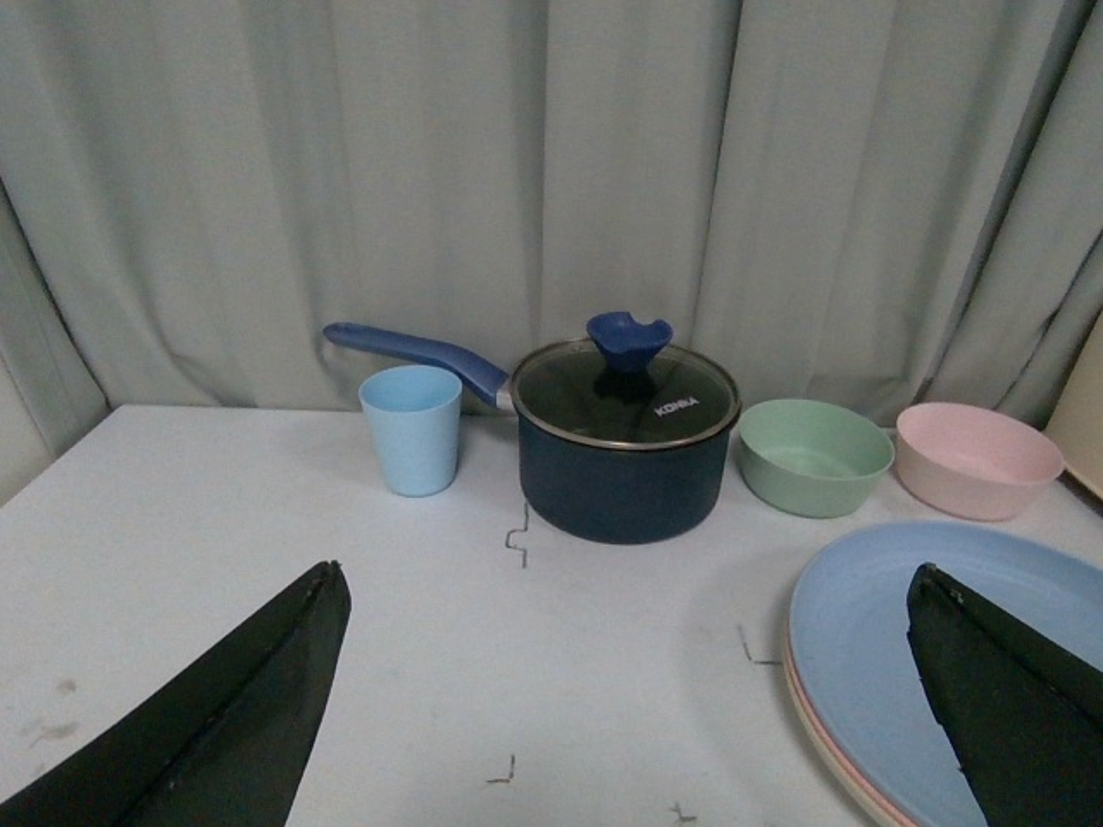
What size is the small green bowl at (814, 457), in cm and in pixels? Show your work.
Actual span: about 11.6 cm
Opposite edges: (738, 455), (891, 462)
Apparent span = sqrt((891 - 738)^2 + (462 - 455)^2) = 153 px
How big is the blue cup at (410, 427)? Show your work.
Actual span: about 10.4 cm
Opposite edges: (410, 366), (410, 495)
Apparent span = 495 - 366 = 129 px
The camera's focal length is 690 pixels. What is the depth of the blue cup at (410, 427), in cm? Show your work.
Distance = focal length * actual span / apparent span = 690 * 10.4 / 129 = 55.6 cm
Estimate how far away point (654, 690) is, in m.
0.39
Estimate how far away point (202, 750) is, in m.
0.07
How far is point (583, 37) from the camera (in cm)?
44.9
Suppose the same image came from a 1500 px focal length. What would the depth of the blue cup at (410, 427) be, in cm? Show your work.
Distance = focal length * actual span / apparent span = 1500 * 10.4 / 129 = 120.9 cm
